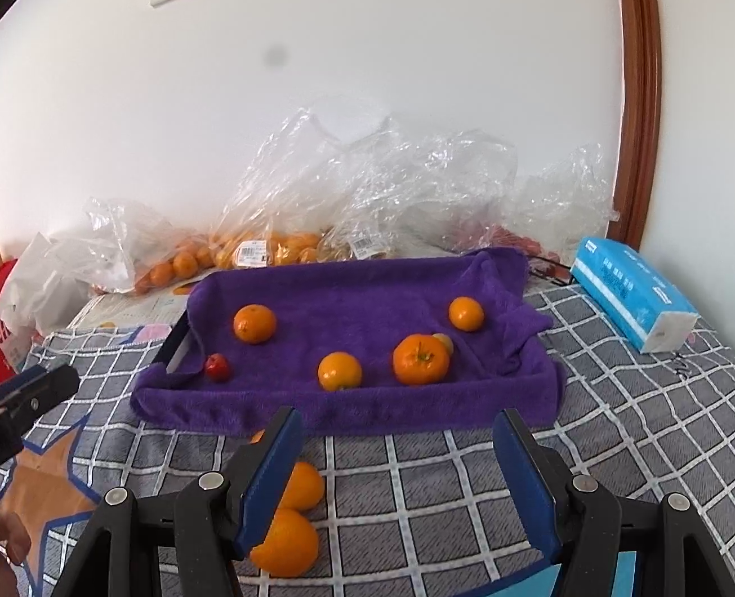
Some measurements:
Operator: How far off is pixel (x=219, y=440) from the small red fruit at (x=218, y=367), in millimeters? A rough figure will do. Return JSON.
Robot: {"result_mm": 67}
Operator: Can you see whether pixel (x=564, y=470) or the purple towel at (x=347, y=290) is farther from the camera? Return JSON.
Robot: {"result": "purple towel at (x=347, y=290)"}
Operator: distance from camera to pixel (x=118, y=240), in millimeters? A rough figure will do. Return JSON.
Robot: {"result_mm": 342}
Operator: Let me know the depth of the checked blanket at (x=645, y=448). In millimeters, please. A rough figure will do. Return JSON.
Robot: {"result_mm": 177}
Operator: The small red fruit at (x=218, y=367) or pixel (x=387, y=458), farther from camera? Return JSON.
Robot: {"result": "small red fruit at (x=218, y=367)"}
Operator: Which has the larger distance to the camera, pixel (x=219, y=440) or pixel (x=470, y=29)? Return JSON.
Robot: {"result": "pixel (x=470, y=29)"}
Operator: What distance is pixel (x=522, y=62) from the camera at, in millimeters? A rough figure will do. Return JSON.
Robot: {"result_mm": 418}
